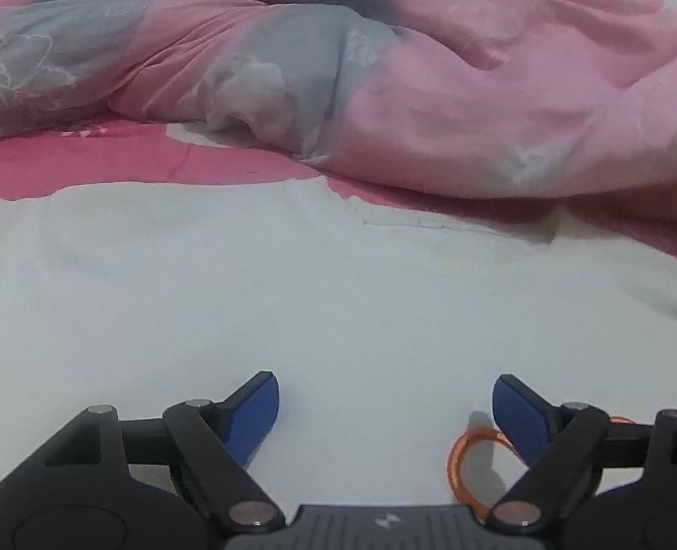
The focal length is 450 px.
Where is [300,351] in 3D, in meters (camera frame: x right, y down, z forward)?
(-0.015, 0.030, 0.173)

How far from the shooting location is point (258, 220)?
240 mm

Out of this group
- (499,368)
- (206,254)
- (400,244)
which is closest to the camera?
(499,368)

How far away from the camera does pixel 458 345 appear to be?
0.194 meters

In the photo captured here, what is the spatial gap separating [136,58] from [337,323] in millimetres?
304

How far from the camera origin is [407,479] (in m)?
0.135

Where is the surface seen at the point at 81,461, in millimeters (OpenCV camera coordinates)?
(-58, 41, 82)

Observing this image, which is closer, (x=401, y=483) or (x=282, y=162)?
(x=401, y=483)

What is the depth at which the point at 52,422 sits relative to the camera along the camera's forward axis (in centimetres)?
12.1

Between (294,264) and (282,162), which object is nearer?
(294,264)

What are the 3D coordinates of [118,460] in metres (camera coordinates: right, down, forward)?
(-0.045, 0.036, 0.076)

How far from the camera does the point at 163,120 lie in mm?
364

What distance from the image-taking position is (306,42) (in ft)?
1.139

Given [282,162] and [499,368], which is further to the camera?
[282,162]

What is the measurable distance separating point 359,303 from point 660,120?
253mm

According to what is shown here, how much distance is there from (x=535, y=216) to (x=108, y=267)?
0.936ft

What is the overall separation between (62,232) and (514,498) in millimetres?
225

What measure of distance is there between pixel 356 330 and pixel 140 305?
9.3 centimetres

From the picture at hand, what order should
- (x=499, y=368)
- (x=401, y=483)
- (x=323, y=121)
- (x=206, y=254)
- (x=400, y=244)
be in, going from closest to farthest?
(x=401, y=483) < (x=499, y=368) < (x=206, y=254) < (x=400, y=244) < (x=323, y=121)

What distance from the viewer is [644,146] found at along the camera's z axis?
9.64 inches

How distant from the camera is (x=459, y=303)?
219mm

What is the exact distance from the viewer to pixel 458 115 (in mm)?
284

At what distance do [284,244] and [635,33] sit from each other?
376mm
